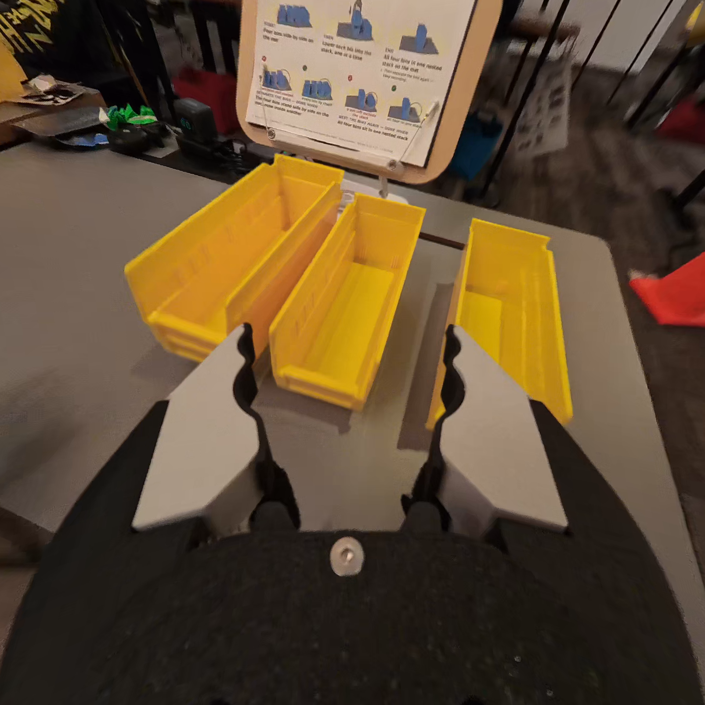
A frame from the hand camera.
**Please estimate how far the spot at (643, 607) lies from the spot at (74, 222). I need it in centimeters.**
About 72.5 centimeters.

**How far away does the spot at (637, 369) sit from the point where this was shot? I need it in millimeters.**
About 410 millimeters.

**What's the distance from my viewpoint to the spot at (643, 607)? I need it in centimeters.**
About 4.7 centimeters.

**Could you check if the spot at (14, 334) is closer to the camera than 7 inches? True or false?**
False.

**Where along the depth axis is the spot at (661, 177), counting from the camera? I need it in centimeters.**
About 240.2 centimeters.

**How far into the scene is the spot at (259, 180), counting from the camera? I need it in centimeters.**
About 39.7 centimeters.

